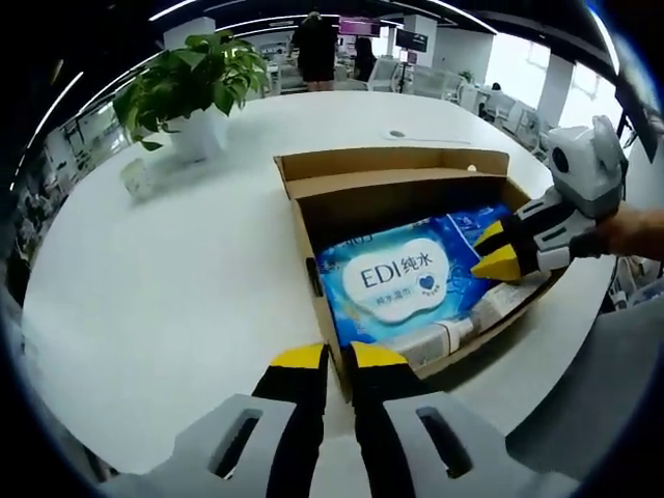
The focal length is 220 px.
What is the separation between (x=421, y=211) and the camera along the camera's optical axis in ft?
0.759

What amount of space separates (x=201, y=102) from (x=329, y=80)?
104.51 inches

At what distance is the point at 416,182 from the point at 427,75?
10.985ft

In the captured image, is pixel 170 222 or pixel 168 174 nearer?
pixel 170 222

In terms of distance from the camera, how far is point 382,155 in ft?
1.088

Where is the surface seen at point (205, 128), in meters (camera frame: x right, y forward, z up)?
(-0.287, 0.356, 0.255)

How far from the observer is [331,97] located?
74.6cm

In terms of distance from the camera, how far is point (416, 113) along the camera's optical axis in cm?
65.2

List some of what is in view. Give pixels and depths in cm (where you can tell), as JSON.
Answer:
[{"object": "white tube", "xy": [457, 332], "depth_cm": 14.8}, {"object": "white label", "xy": [399, 280], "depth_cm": 19.8}, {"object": "small glass", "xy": [135, 176]}, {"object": "potted green plant", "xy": [193, 83]}, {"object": "open brown cardboard shoe box", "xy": [311, 222], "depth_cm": 19.7}, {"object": "white table", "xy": [157, 291], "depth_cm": 21.0}]

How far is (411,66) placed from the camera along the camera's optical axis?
8.338 feet

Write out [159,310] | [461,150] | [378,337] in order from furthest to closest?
1. [461,150]
2. [159,310]
3. [378,337]

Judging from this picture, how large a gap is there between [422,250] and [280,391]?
0.627 ft

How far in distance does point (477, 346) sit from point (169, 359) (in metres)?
0.295

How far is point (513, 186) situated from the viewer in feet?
0.734

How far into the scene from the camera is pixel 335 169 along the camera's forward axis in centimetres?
32.1

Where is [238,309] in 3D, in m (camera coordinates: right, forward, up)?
(-0.107, 0.207, -0.066)

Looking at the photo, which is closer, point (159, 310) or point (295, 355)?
point (295, 355)

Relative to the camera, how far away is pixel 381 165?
339 millimetres
